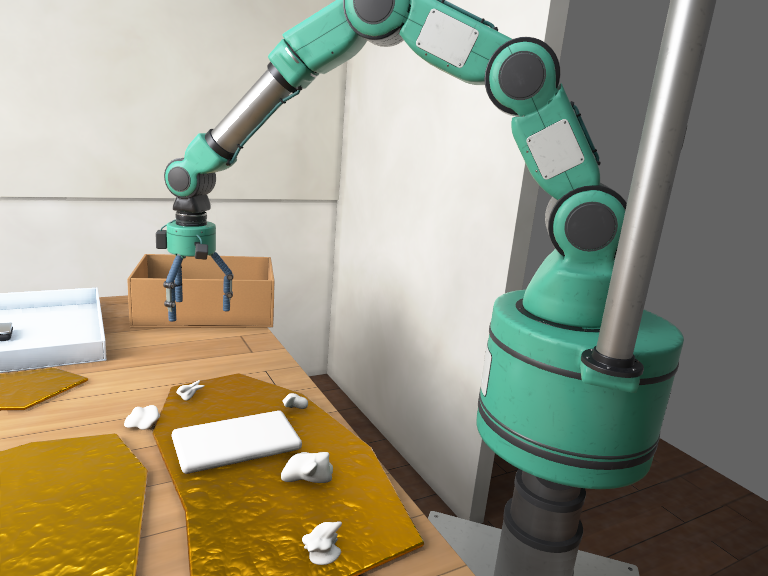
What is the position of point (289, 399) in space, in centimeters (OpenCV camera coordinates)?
(-20.0, 23.6, 116.8)

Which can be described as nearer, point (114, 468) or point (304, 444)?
point (114, 468)

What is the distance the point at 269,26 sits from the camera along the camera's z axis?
7.622 feet

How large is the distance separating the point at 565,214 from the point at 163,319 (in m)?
1.157

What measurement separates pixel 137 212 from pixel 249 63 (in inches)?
30.92

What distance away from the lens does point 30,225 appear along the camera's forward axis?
2142 mm

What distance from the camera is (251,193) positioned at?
2497 mm

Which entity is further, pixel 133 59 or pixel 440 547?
pixel 133 59

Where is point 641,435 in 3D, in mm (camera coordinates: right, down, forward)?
(441, 253, 944)

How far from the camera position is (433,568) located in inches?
32.07

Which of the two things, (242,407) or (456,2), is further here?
(456,2)

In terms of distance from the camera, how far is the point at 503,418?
3.306ft

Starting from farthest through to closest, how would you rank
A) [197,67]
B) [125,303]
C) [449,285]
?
[197,67], [449,285], [125,303]

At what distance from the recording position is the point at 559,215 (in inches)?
37.23

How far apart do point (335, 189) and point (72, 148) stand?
1118 millimetres

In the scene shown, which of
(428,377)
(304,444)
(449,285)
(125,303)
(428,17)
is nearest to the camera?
(428,17)

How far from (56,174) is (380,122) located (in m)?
1.282

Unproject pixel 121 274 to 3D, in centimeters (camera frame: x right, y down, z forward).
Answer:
(-112.1, -5.8, 235.2)

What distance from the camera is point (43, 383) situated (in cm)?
121.1

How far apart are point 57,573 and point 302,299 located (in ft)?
6.844

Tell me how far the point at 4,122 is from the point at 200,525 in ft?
6.091

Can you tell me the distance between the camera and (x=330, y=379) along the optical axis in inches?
115.76

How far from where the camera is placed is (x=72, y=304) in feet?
5.526
